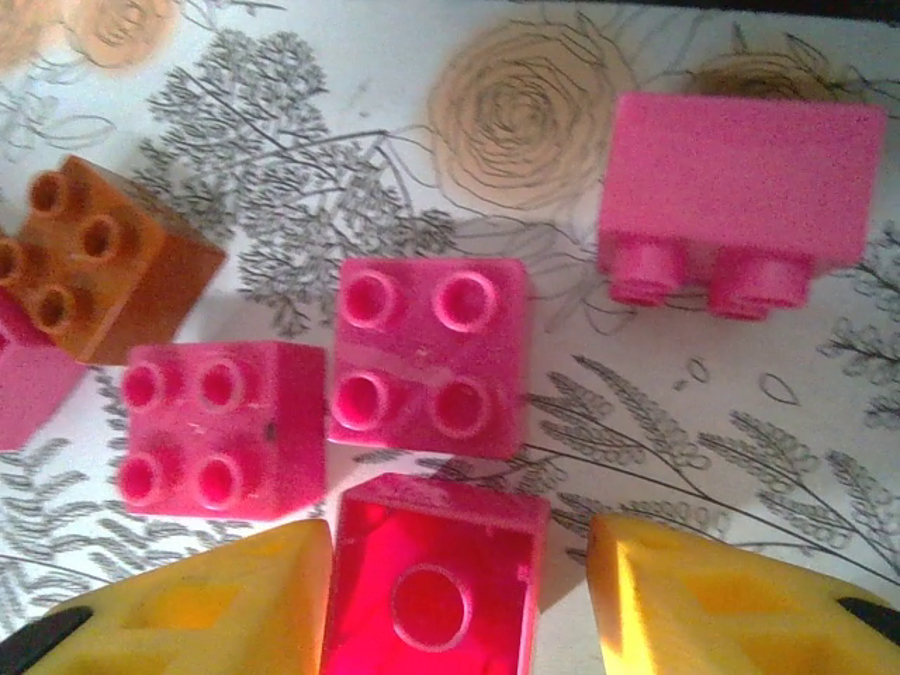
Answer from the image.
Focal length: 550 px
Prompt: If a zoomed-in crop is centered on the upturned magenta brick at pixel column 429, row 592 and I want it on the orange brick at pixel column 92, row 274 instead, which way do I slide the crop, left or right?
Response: left

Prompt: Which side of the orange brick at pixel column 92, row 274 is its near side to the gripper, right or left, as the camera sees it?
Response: right

